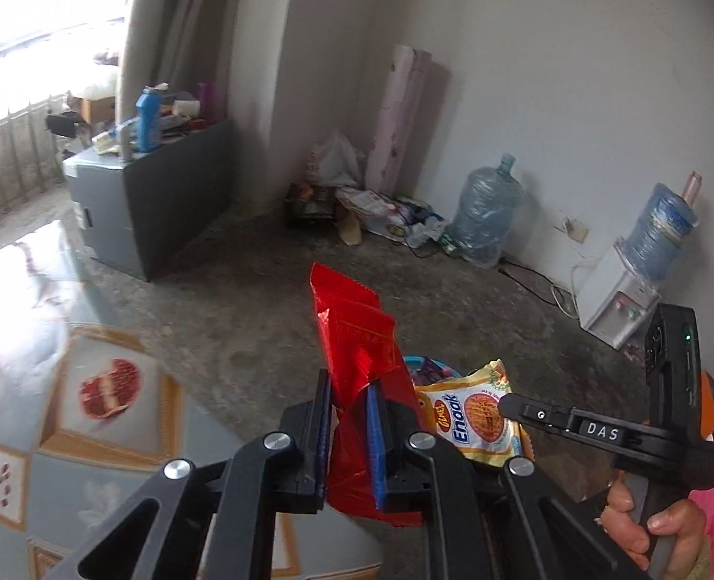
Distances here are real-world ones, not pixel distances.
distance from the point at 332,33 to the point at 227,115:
577 millimeters
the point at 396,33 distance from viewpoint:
1154 millimeters
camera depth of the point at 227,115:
1149 millimeters
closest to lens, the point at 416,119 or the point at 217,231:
The point at 217,231
